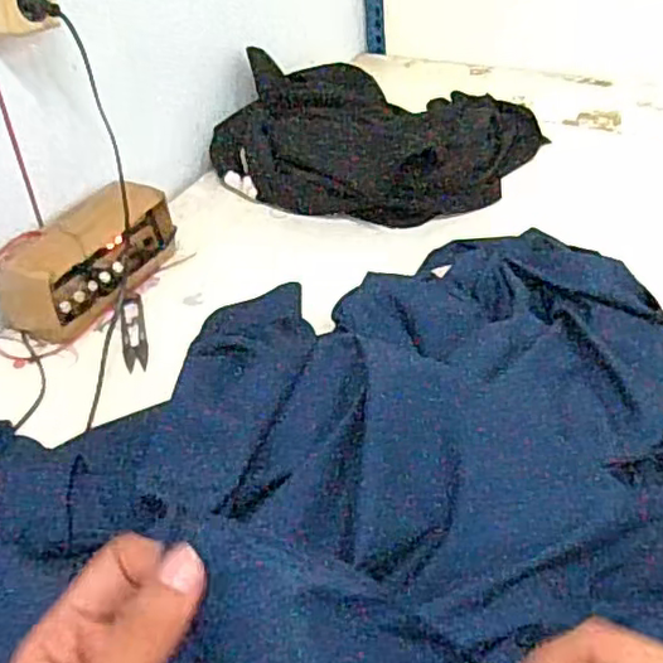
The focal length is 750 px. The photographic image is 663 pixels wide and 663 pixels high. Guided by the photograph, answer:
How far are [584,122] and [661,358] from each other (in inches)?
20.47

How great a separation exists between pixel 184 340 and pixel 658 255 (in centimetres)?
51.3

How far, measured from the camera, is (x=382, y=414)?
541 mm

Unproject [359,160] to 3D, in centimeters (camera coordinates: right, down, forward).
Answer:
(3.4, -20.8, 90.1)

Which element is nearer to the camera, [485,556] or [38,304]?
[485,556]

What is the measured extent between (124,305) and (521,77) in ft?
2.365

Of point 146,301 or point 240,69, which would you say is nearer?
point 146,301

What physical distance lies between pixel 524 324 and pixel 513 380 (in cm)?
6.3

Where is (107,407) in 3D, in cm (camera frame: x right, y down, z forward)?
(-19.3, 6.5, 67.2)

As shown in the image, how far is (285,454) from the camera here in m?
0.526

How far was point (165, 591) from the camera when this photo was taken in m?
0.252

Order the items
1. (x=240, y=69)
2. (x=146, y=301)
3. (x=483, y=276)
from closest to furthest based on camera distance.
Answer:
1. (x=483, y=276)
2. (x=146, y=301)
3. (x=240, y=69)

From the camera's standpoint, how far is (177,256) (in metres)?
0.830

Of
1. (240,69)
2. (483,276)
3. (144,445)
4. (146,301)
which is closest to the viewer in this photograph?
(144,445)

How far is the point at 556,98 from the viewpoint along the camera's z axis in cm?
108.4

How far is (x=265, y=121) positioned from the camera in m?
0.936

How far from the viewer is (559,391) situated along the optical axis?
57.5cm

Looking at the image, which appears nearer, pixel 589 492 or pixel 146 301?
pixel 589 492

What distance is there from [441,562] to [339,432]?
0.112m

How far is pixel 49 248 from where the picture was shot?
2.346 ft

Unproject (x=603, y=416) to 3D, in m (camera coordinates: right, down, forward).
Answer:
(0.207, 0.065, 0.566)

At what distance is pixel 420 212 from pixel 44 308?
42.1 cm

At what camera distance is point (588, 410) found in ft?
1.864
